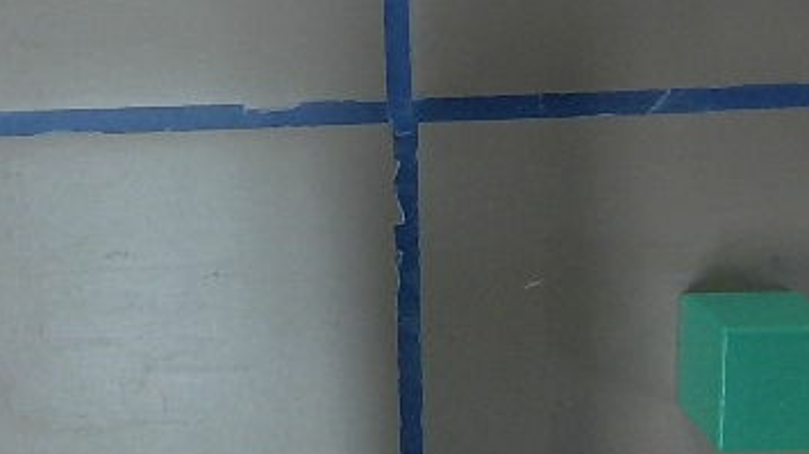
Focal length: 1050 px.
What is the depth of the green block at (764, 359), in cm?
41.5
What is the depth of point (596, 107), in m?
0.424
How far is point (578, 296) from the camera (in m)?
0.437
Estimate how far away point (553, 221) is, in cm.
43.2
